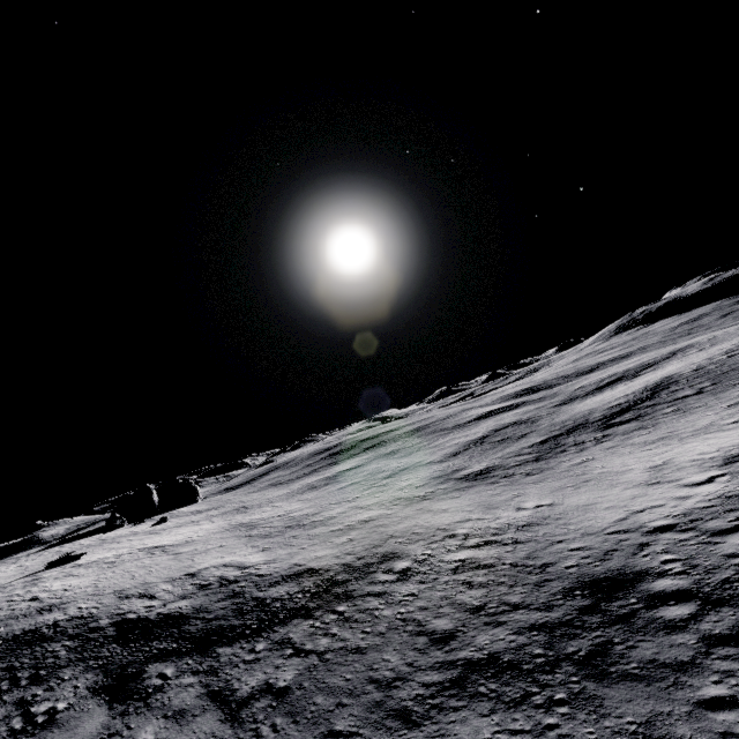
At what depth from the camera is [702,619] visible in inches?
425

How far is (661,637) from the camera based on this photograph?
424 inches

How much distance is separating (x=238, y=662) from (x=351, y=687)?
6.80 meters

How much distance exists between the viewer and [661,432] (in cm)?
2794

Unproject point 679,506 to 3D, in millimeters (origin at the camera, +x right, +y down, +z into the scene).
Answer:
(14199, 6266, 16922)

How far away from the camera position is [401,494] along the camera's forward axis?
36344mm

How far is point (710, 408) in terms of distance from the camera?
1121 inches

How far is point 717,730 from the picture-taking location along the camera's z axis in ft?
26.5

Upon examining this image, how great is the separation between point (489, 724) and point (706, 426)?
2574 centimetres

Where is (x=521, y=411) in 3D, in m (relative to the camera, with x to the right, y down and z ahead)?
(25.48, 7.07, 62.00)

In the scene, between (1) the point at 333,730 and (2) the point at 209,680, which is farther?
(2) the point at 209,680

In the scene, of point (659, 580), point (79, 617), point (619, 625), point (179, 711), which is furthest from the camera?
point (79, 617)

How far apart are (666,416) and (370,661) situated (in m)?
30.6

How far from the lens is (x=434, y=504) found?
30141 mm

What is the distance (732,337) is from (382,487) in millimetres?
49118

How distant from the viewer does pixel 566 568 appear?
15625 millimetres

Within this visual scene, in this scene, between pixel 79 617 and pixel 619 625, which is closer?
pixel 619 625

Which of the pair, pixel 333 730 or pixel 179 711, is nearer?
pixel 333 730

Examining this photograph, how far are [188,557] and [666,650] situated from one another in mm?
35083

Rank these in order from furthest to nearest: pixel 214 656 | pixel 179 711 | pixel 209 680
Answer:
pixel 214 656 → pixel 209 680 → pixel 179 711

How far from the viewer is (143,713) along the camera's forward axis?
50.4ft

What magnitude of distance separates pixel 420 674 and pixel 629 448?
2305 centimetres

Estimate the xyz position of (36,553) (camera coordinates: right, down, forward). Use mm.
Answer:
(-49022, 27103, 54375)
